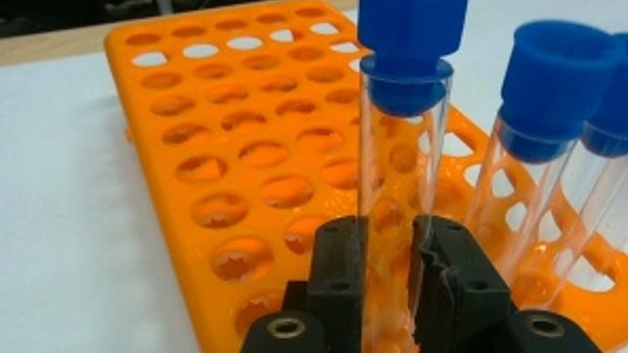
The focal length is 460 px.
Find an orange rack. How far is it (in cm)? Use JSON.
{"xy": [237, 79], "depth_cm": 20.3}
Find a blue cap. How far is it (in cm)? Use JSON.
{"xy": [540, 83], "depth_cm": 6.9}
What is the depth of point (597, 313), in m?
0.125
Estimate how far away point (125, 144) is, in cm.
24.6
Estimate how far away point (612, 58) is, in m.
0.068
